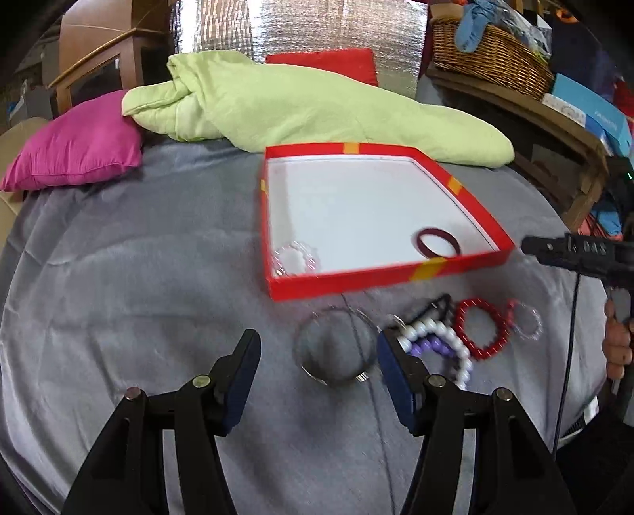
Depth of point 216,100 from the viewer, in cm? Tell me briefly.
Close to 30.5 cm.
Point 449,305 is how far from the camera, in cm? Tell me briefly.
Maybe 19.0 cm.
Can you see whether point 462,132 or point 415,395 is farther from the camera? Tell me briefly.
Looks like point 462,132.
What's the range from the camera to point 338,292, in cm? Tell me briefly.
It's 20.0 cm away.
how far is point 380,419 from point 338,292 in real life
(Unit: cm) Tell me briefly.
roughly 10.6 cm
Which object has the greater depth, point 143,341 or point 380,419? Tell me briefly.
Point 143,341 lies farther out.
